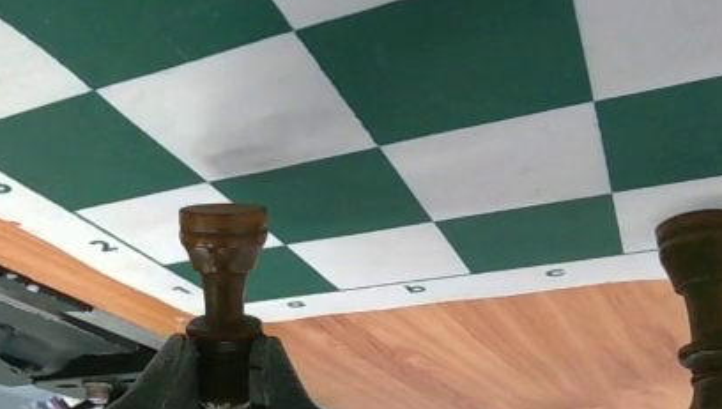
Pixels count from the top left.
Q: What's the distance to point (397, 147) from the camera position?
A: Approximately 14.4 centimeters
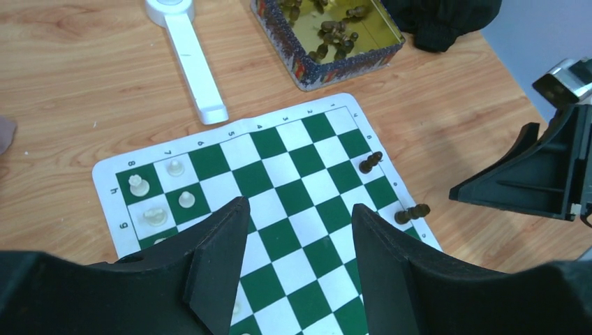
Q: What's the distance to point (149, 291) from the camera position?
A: Approximately 5.4 centimeters
